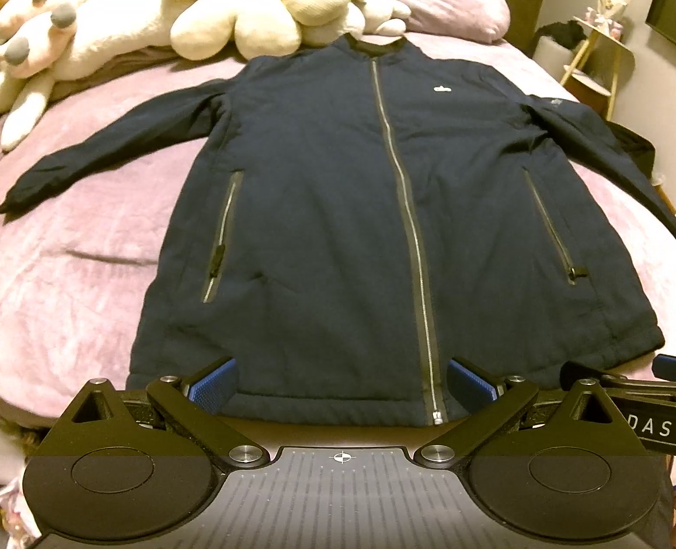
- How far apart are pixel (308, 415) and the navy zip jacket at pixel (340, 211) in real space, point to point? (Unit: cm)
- Estimated: 18.5 centimetres.
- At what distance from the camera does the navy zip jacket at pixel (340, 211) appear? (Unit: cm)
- It's roughly 30.5 centimetres from the lens.
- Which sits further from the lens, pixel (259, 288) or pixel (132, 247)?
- I think pixel (132, 247).
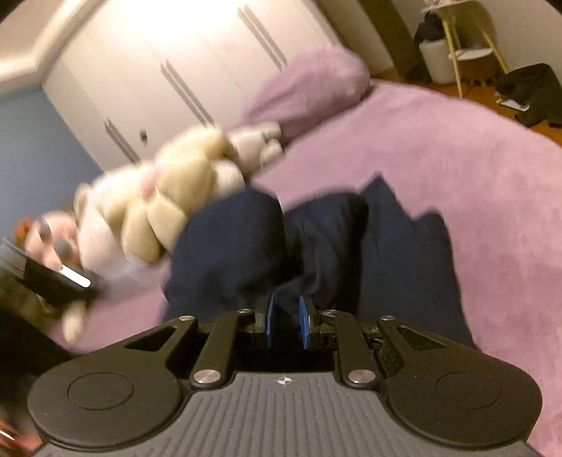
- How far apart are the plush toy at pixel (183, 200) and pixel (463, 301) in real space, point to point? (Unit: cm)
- Estimated: 65.8 centimetres.
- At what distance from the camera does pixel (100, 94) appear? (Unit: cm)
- It's roughly 179.6 centimetres from the lens.
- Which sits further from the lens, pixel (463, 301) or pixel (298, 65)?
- I think pixel (298, 65).
